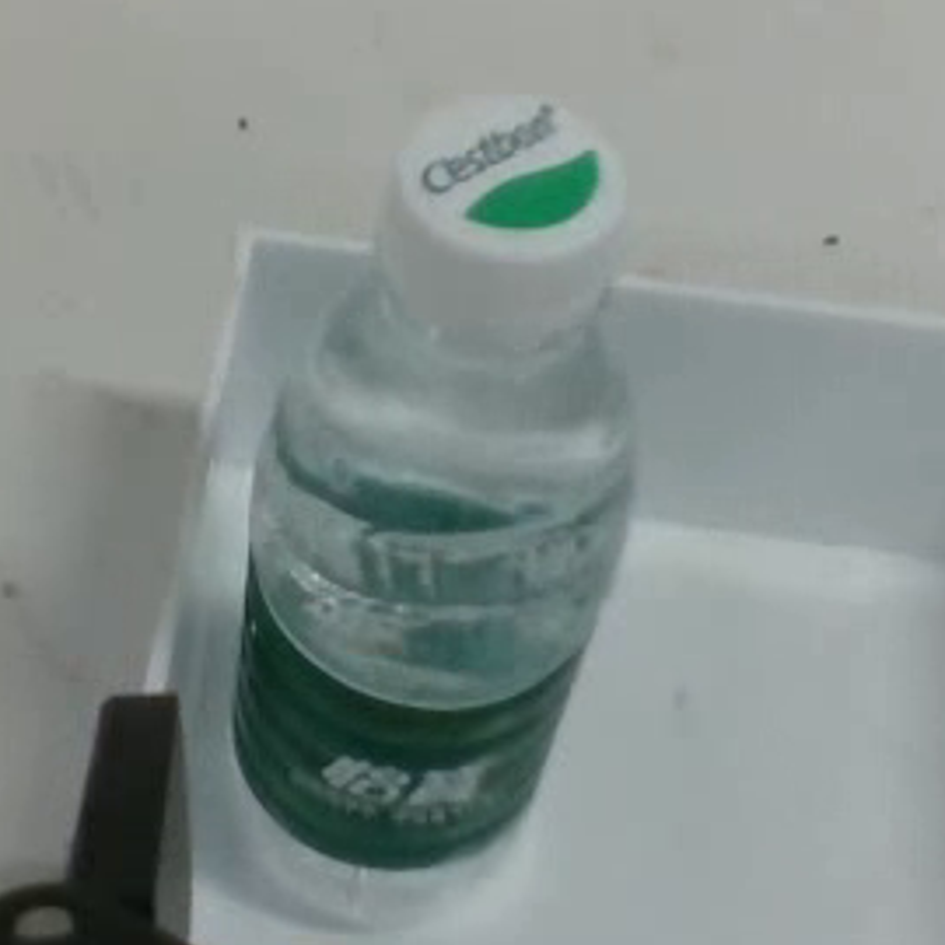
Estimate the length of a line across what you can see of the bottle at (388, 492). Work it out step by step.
Physical size ≈ 5.5 cm
Opposite edges: (262, 447), (612, 572)
Size in the image = √((612 − 262)² + (572 − 447)²) = 372 px
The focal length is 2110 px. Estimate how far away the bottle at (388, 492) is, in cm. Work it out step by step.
Distance from the camera = focal length × physical size / size in the image = 2110 × 5.5 / 372 = 31.2 cm
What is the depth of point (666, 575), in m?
0.439
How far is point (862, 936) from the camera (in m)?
0.391
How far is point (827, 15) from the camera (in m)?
0.561
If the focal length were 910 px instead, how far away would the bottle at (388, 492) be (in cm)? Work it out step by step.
Distance from the camera = focal length × physical size / size in the image = 910 × 5.5 / 372 = 13.5 cm
